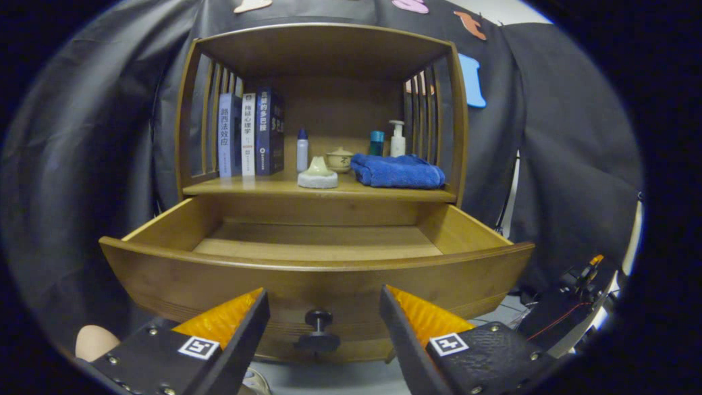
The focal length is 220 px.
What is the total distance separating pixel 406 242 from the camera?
44.0 centimetres

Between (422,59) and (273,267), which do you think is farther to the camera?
(422,59)

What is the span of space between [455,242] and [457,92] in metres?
0.330

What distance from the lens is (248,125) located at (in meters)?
0.485

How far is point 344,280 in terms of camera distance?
163 mm

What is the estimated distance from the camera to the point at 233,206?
464 millimetres

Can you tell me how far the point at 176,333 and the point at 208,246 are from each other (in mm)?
358

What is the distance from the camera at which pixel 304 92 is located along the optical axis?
62.4 centimetres

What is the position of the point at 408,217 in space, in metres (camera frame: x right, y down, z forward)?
(0.141, 0.053, 0.523)

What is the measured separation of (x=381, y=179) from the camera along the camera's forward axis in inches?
16.02

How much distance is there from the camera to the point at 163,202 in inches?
22.88

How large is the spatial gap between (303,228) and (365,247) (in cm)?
15.5

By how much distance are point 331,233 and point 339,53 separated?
0.516 m

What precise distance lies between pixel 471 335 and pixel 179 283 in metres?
0.229

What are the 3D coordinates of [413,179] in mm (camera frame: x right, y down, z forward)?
(120, -41, 413)

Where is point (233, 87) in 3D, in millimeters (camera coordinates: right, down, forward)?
(-325, -373, 495)

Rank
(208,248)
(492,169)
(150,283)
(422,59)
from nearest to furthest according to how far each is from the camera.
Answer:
1. (150,283)
2. (208,248)
3. (422,59)
4. (492,169)

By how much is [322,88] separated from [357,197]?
49.0cm

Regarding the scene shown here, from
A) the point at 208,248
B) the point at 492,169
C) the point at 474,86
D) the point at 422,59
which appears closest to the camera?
the point at 208,248

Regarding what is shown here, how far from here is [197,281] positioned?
0.146 m

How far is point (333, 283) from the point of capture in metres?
0.162

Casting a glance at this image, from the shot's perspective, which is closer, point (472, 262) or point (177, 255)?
point (177, 255)
